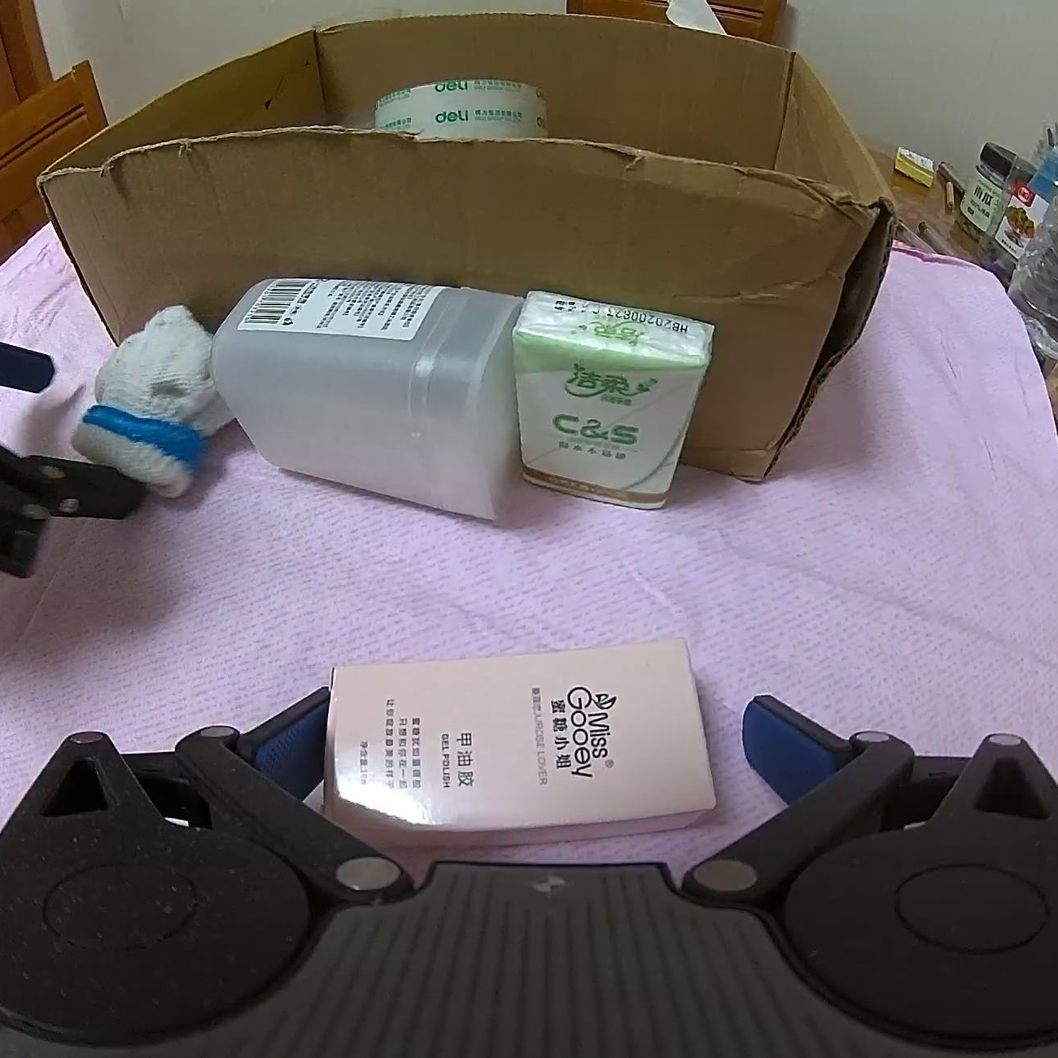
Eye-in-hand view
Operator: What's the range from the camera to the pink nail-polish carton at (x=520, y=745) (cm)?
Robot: 11.8cm.
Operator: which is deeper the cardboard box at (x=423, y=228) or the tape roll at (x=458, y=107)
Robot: The tape roll.
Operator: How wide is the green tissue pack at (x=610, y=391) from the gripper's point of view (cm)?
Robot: 4.4cm.
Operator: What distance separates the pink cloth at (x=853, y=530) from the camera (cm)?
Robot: 18.1cm.
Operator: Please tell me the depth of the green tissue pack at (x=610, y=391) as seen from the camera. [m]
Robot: 0.141m.
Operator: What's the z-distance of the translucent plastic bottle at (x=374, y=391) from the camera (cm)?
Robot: 13.8cm.
